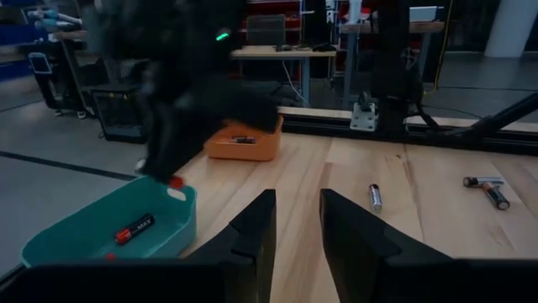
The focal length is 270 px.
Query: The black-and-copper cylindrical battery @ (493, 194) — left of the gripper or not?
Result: nope
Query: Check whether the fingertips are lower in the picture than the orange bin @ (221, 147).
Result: yep
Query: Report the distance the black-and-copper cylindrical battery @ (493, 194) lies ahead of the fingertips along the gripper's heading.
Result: about 0.236 metres
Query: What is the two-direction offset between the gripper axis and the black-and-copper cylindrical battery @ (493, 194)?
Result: 0.298 metres to the right, 0.124 metres down
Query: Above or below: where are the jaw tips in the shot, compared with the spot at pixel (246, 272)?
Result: above
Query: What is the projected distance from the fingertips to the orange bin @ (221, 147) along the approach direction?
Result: about 0.376 metres
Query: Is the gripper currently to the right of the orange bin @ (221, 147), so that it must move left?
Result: yep
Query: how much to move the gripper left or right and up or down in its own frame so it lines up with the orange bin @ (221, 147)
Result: 0.102 metres to the left, 0.104 metres down
